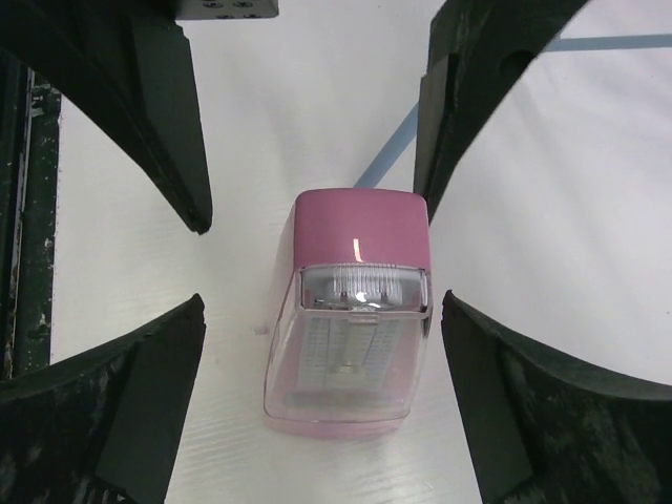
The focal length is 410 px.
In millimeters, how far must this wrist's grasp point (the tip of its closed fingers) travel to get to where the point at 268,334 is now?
159

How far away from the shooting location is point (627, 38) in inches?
17.04

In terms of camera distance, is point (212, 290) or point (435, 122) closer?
point (435, 122)

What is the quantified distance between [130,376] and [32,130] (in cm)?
36.5

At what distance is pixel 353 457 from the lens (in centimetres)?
26.9

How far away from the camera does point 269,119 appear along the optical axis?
370 mm

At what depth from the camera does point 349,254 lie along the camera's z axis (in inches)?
4.43

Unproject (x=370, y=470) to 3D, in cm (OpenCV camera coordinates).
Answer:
(2.0, 14.1, 26.7)

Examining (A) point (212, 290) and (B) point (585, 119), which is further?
(B) point (585, 119)

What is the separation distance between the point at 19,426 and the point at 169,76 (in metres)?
0.113

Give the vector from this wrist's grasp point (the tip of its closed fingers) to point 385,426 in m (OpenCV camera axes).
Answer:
(0.037, 0.094, 0.121)

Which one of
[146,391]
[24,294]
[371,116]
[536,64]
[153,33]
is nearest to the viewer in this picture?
[146,391]

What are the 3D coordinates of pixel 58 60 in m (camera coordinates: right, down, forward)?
(-0.069, -0.047, 0.099)

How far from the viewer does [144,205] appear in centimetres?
33.1

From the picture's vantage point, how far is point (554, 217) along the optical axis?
347 mm

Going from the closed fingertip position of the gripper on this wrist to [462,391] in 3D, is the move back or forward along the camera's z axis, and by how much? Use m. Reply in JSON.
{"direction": "back", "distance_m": 0.023}

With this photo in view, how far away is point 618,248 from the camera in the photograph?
33.9 centimetres

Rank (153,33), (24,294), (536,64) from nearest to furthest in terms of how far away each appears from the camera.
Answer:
(153,33) < (24,294) < (536,64)

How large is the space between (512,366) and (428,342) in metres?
0.217

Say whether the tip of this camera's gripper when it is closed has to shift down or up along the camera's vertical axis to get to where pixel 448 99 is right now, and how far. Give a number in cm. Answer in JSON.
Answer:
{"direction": "up", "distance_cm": 6.4}

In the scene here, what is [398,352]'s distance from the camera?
13.7 centimetres

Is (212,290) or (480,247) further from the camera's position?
(480,247)

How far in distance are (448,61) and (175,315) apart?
109 millimetres

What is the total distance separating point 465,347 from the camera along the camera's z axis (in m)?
0.122

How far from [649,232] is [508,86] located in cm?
32.3

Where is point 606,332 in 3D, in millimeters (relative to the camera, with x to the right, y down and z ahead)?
(204, 60, 311)

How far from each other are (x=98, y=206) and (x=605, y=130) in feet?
1.497
